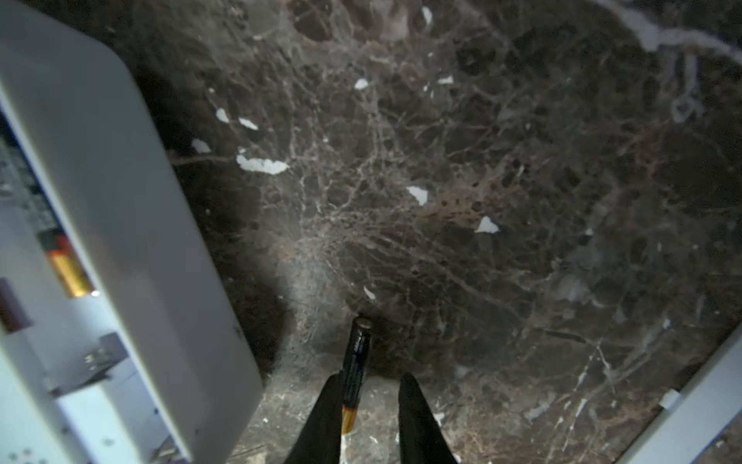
- L/R of the alarm at (120, 224) w.r.t. gripper: left
- Vertical direction from the gripper axis to the alarm at (120, 224) in wrist view: up
